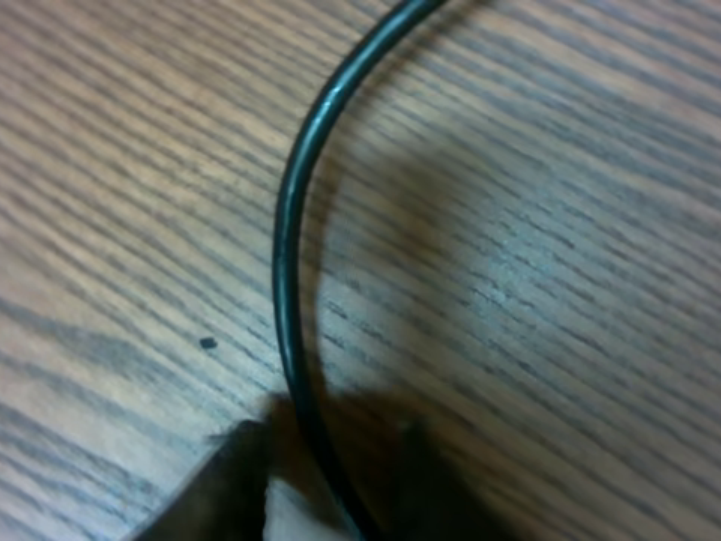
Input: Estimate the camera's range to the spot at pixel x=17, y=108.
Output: 106 millimeters.
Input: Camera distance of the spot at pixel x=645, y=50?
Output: 96 millimeters.
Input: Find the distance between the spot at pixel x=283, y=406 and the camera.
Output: 101 millimeters.
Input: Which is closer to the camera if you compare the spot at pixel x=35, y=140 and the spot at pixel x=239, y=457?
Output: The spot at pixel x=239, y=457.
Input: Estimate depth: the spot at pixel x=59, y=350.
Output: 105 millimeters.
